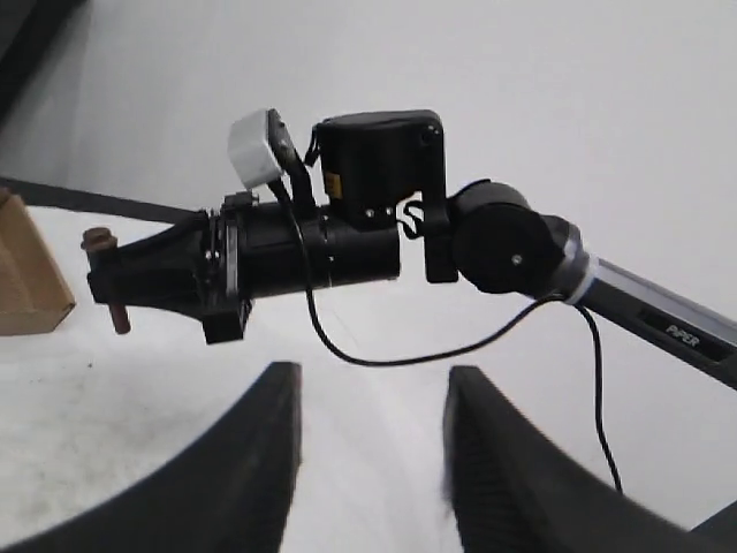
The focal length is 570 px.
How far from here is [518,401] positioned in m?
0.79

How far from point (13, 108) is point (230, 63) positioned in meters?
0.78

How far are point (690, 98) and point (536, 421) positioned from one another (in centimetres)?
44.4

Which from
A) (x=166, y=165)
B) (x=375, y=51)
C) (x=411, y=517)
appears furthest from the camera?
(x=166, y=165)

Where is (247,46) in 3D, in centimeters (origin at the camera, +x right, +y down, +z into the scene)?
(-22.9, -38.3, 106.7)

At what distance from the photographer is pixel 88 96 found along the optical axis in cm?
132.3

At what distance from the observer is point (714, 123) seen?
0.64 m

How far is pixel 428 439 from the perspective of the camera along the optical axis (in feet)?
2.84

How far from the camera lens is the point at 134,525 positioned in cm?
6.1

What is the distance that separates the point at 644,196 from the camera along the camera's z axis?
0.68 meters

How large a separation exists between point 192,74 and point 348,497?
871 mm

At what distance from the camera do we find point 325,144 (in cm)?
34.9

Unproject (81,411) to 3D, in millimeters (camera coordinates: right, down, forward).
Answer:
(-248, 137, 493)

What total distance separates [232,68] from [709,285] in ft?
2.86

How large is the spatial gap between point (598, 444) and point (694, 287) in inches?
9.13

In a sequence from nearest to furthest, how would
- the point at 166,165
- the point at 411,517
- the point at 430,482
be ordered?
the point at 411,517 → the point at 430,482 → the point at 166,165

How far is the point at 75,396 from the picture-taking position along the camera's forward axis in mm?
500

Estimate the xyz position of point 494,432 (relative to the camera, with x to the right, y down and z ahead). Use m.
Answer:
(0.019, 0.028, 0.088)

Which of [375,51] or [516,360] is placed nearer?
[516,360]

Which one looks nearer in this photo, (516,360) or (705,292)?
(705,292)

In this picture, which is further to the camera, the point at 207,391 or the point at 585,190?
the point at 585,190

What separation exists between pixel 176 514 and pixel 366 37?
928mm

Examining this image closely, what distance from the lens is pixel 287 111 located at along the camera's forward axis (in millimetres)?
1007
